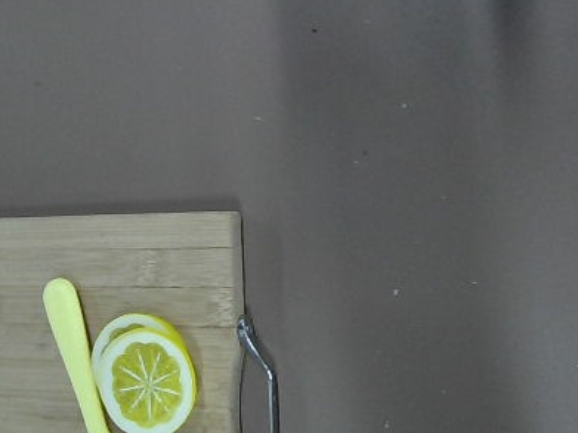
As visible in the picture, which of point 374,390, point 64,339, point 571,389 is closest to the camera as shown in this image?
point 571,389

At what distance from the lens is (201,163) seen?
1.349 feet

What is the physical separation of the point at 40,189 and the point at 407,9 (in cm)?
25.3

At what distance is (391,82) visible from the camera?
14.82 inches

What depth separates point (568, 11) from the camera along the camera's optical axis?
0.348m

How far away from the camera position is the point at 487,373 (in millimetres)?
366

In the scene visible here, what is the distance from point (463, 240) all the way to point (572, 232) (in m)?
0.057

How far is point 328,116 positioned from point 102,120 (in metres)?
0.144

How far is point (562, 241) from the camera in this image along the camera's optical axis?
352 mm

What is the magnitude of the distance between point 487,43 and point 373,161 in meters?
0.089

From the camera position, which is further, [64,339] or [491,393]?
[64,339]

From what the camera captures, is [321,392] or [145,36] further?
[145,36]

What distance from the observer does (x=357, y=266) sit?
38.5cm

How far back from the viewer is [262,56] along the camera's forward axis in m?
0.398

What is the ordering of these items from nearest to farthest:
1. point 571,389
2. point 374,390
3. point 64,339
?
1. point 571,389
2. point 374,390
3. point 64,339

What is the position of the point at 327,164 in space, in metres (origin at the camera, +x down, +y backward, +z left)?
(-0.030, -0.389, -0.022)

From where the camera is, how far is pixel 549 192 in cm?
35.3

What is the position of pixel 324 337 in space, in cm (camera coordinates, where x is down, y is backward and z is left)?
(6.9, -39.2, -2.0)

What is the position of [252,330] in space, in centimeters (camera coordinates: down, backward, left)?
(6.6, -40.0, 2.1)

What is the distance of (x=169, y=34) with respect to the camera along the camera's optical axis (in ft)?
1.363

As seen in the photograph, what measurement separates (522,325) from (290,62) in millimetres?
195

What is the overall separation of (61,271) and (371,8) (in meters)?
0.241

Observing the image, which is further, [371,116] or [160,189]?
[160,189]
